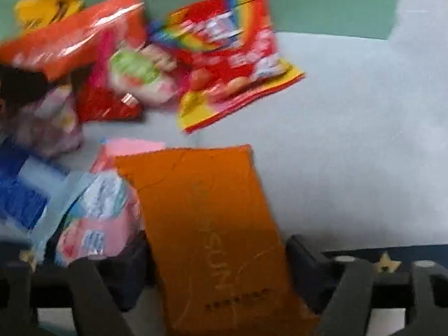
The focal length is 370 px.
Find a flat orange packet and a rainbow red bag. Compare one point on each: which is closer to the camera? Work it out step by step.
Flat orange packet: at (217, 221), depth: about 14.2 cm
Rainbow red bag: at (226, 54), depth: about 20.3 cm
Compare the depths: 14.2 < 20.3
Answer: flat orange packet
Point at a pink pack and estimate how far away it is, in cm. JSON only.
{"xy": [99, 221], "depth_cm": 17.0}
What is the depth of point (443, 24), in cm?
24.7
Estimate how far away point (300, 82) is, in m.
0.223
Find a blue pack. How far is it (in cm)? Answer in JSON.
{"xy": [11, 187], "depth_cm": 18.2}
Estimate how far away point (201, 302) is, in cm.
12.3
